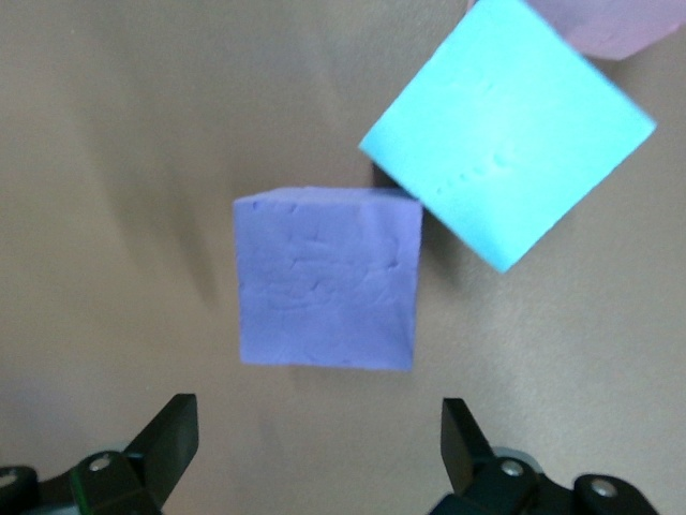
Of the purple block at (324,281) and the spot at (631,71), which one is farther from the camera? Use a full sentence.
Out of the spot at (631,71) and the purple block at (324,281), the one further from the camera is the spot at (631,71).
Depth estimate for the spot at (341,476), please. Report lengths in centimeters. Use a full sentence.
From where the picture was taken, the spot at (341,476) is about 22.6 centimeters away.
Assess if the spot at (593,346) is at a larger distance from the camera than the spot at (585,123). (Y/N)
Y.
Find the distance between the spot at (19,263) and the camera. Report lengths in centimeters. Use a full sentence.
In this image, the depth of the spot at (19,263) is roughly 22.4 centimeters.
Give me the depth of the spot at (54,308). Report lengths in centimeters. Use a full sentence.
From the viewpoint of this photo, the spot at (54,308) is 22.7 centimeters away.
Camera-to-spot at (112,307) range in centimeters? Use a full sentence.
Measured from the camera, the spot at (112,307) is 22.2 centimeters away.
